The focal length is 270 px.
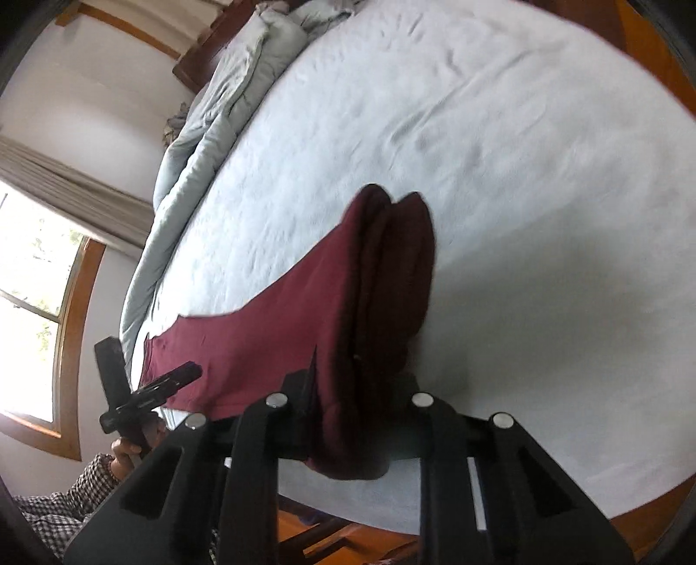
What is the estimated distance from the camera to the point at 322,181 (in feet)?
1.321

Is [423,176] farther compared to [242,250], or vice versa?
[242,250]

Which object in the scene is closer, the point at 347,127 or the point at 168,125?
the point at 347,127

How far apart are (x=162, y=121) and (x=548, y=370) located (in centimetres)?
276.2

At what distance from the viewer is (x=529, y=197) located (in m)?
0.198

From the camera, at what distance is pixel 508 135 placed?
0.726 feet

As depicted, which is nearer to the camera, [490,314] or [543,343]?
[543,343]

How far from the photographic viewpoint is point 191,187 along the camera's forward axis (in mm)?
892

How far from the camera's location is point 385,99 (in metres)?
0.380

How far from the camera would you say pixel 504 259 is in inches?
8.00

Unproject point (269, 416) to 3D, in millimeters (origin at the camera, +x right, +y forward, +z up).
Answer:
(-24, 69, -38)

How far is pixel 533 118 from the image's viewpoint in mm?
202

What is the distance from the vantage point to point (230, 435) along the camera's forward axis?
0.065 meters

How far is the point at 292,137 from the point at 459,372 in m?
0.619

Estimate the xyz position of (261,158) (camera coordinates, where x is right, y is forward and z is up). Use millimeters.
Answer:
(-250, 646, 354)

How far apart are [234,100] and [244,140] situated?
0.275m

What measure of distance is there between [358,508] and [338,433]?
0.218 metres

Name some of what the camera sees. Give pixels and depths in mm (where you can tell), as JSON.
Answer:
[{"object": "grey duvet", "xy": [205, 130], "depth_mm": 927}, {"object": "pants", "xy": [383, 277]}]
